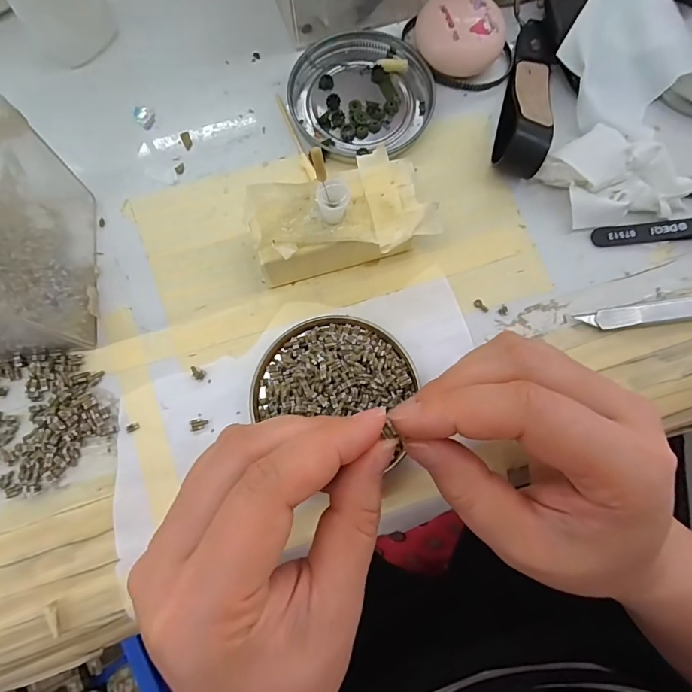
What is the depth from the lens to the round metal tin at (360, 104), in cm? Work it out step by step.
Opposite edges: (286, 95), (435, 95)
Real size across the view ≈ 8.4 cm
Size in the image = 435 − 286 = 149 px
Focal length ≈ 440 px
Depth = focal length × real size / size in the image = 440 × 8.4 / 149 = 24.8 cm
